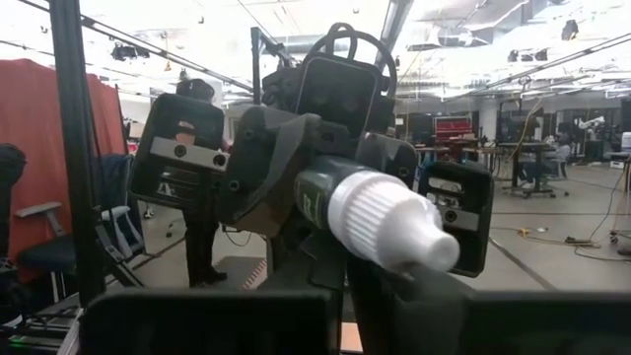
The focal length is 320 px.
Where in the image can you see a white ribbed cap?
[380, 222]

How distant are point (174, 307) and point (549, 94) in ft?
17.36

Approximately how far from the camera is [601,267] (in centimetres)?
260.4

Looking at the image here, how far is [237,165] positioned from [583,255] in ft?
12.13

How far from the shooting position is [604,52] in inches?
151.30

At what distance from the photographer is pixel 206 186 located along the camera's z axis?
0.529ft

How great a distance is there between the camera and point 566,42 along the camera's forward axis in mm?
3822

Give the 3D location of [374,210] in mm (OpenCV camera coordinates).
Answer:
(14, 8, 73)

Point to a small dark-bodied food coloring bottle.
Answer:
[317, 201]

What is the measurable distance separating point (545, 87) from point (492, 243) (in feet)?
7.81

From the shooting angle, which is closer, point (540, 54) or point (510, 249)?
point (510, 249)

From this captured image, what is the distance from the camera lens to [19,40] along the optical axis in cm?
250.5

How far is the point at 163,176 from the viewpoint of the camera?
0.16 meters

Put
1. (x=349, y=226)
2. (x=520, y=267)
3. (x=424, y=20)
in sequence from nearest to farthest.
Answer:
1. (x=349, y=226)
2. (x=520, y=267)
3. (x=424, y=20)

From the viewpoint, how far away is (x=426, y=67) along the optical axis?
4002 millimetres

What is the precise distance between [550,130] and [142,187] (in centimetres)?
515.8

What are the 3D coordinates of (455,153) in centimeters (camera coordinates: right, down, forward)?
(164.1, -26.1, 371.1)

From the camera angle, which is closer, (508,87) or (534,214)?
(534,214)

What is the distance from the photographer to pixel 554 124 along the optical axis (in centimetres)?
415.8
